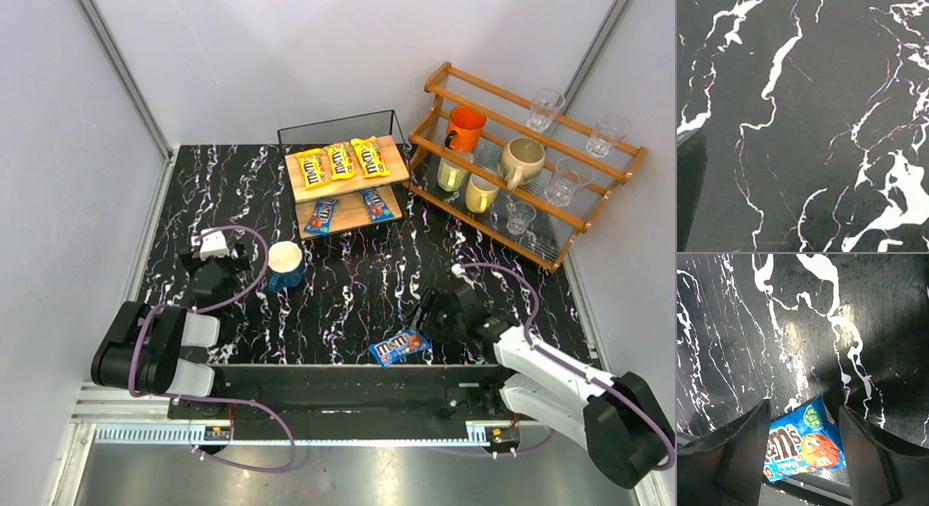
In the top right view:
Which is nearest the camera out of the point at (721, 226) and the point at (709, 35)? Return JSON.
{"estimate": "point at (721, 226)"}
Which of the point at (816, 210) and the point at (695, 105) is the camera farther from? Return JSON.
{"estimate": "point at (695, 105)"}
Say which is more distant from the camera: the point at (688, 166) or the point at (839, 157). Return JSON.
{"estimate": "point at (839, 157)"}
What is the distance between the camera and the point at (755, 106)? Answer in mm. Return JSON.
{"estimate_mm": 275}
